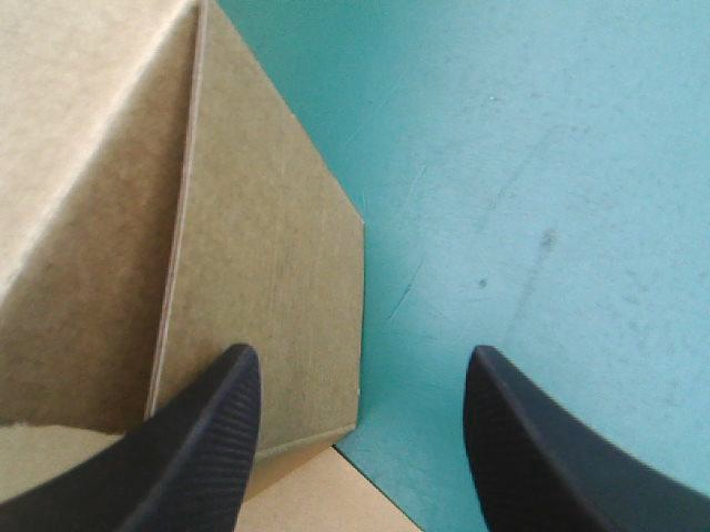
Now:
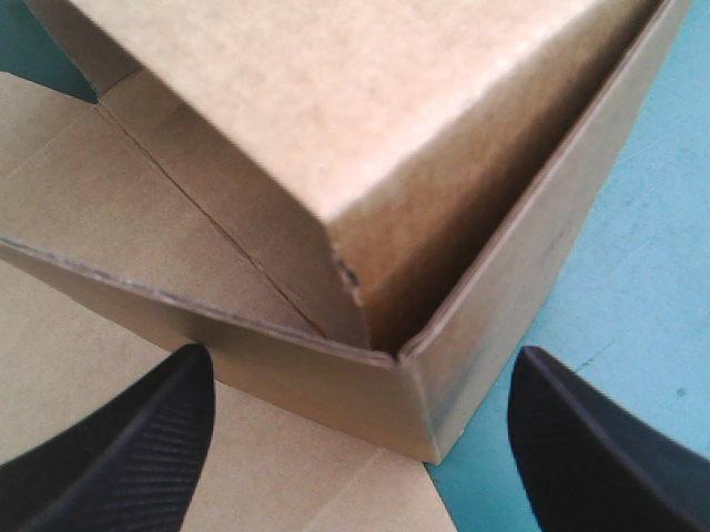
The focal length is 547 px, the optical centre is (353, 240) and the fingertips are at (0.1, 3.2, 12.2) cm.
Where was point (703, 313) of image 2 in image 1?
[482, 211]
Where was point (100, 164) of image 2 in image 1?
out of view
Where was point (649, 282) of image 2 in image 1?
[434, 201]
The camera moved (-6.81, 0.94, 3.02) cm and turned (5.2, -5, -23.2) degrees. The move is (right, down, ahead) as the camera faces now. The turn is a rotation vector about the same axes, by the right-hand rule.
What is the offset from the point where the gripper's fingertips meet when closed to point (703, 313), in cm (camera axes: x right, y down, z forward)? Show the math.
In image 1: (482, 211)
Lens distortion: small
Without the rotation = (482, 211) rotated by (-5.2, 5, 23.2) degrees = (524, 324)
Shift in x = 524 - 703 = -179 px
Pixels from centre = 524 - 353 = 171 px
Depth = (focal length * move right - pixels from centre * move ahead) / shift = (547 * (-6.81) - 171 * 3.02) / (-179) = (-3725.07 - 516.42) / (-179) = -4241.49 / (-179) = 23.7 cm
Right of the camera ≈ 15.0 cm
Down from the camera ≈ 3.1 cm
Offset = (right, down, depth) - fingertips = (15.0, 3.1, 23.7) - (0.1, 3.2, 12.2) = (14.9, -0.1, 11.5) cm
If I closed now, would that point be between the fingertips? no
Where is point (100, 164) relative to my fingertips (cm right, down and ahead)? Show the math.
In image 1: out of view, so can't triangulate
Depth by eye ≈ 31.6 cm
Right of the camera = (x - centre x) * depth / focal length = (100 - 353) * 31.6 / 547 = -14.6 cm
Down from the camera = (y - centre y) * depth / focal length = (164 - 240) * 31.6 / 547 = -4.4 cm
Offset = (right, down, depth) - fingertips = (-14.6, -4.4, 31.6) - (0.1, 3.2, 12.2) = (-14.7, -7.6, 19.4) cm
If I closed now, would that point be between the fingertips? no
